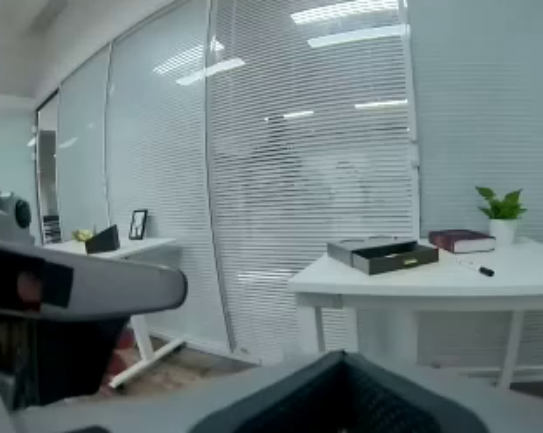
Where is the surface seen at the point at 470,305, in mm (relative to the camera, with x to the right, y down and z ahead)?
(412, 194, 429)

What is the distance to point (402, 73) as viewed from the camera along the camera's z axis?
958 mm

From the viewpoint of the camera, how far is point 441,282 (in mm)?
472

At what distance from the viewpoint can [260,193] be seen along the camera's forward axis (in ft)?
4.450

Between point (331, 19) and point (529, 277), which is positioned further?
point (331, 19)

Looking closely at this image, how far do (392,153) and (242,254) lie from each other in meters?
0.920

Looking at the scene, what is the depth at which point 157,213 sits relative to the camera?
172.1 centimetres

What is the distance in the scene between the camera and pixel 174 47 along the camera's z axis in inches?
63.08

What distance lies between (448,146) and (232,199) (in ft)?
3.569

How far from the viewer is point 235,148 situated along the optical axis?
140.9 cm

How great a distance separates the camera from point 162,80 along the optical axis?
1658mm

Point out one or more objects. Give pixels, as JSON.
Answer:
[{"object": "box", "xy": [382, 253]}]

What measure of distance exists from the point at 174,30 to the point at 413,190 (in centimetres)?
180.5

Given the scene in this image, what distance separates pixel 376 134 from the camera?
3.415ft

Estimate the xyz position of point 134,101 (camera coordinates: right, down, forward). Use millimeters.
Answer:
(-995, -791, 1812)

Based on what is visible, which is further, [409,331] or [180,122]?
[180,122]

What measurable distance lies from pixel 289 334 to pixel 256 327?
0.209 m
